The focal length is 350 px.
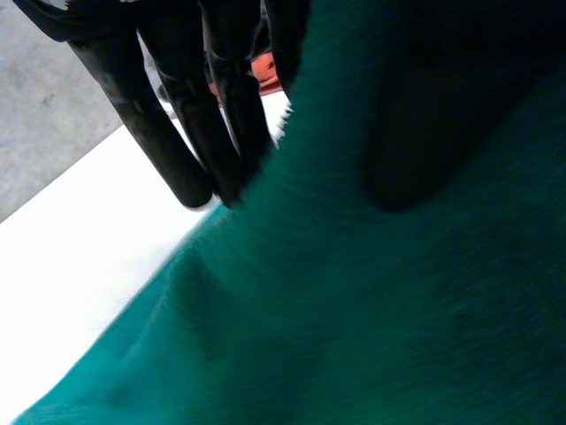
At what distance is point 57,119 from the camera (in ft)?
2.000

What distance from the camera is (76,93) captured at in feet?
2.124

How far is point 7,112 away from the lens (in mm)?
540

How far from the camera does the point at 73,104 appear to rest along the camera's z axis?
0.641 meters

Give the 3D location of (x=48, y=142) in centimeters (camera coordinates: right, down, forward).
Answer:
(-40.6, -12.6, 59.3)

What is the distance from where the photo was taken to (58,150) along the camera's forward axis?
1.995 ft

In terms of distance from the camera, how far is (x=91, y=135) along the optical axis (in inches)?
26.41

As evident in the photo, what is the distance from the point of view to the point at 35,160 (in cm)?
57.1

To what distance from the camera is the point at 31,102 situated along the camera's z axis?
22.56 inches

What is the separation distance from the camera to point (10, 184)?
0.532 m

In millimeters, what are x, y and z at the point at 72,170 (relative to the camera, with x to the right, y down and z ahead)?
(-364, -78, 595)

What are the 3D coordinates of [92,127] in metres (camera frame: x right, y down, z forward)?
(-0.374, -0.171, 0.674)
